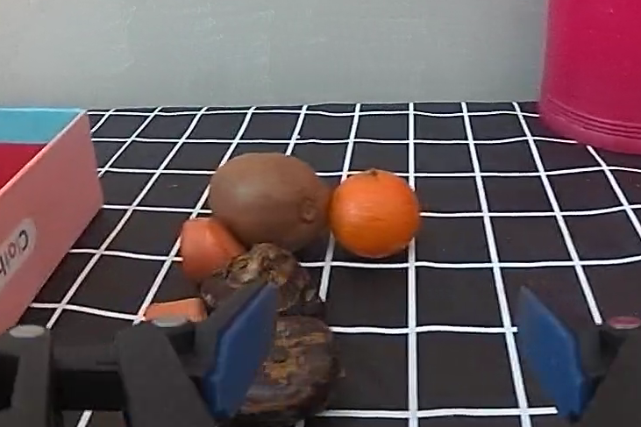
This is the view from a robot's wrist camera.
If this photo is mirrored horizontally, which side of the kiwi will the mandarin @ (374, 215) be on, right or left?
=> left
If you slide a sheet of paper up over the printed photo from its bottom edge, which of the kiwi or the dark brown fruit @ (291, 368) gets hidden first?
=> the dark brown fruit
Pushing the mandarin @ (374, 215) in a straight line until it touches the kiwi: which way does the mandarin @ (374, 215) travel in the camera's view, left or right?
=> left
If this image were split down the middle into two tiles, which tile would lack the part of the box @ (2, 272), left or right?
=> right
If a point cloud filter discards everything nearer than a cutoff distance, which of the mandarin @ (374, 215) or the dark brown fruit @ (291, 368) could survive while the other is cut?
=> the mandarin
